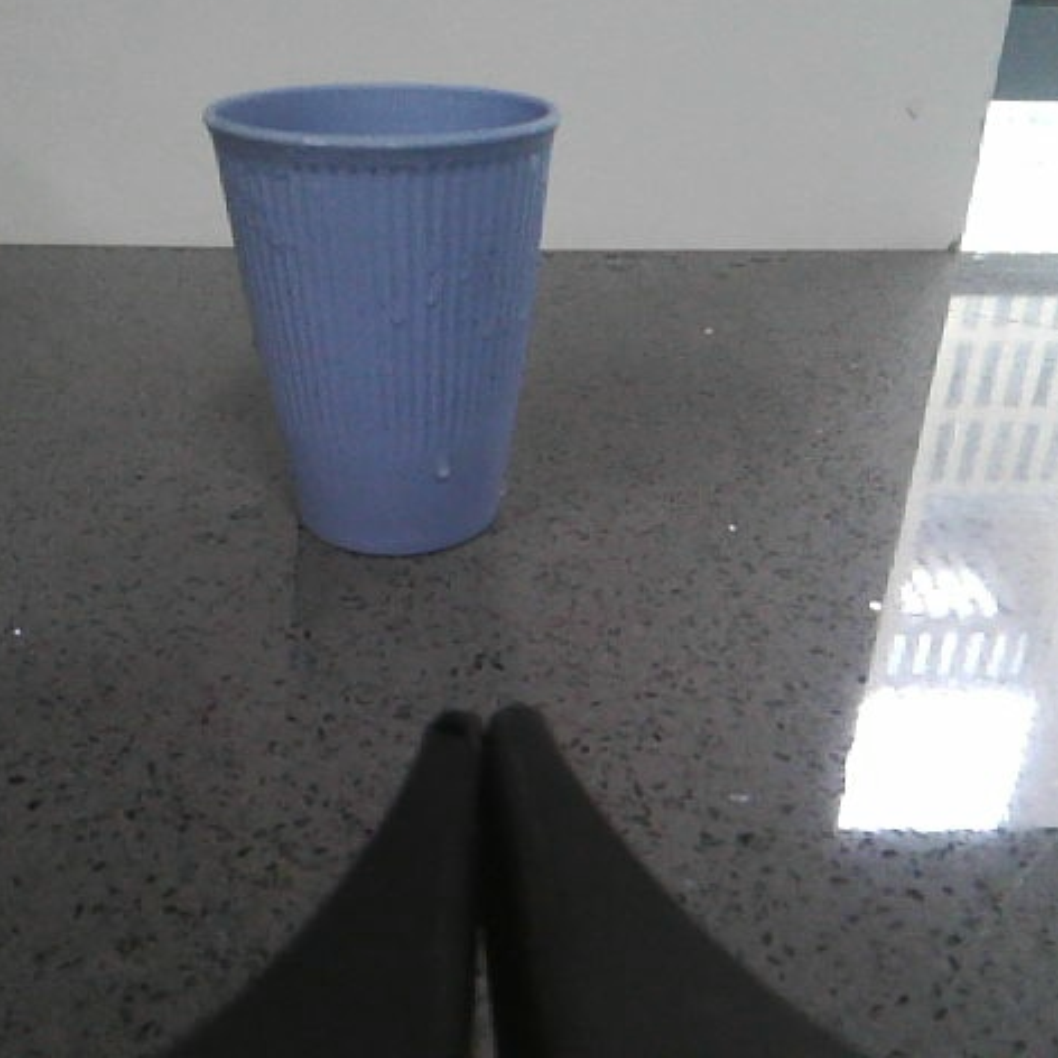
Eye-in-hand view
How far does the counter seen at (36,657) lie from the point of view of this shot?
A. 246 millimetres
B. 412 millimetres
A
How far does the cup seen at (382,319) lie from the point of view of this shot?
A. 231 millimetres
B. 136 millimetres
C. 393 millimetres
A
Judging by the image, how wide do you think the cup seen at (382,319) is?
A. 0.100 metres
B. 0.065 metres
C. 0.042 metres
B
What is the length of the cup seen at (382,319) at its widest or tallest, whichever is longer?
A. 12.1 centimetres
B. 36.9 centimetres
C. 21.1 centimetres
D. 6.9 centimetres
A
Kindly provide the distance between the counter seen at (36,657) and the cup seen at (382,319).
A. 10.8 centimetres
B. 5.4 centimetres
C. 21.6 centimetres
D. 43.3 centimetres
A
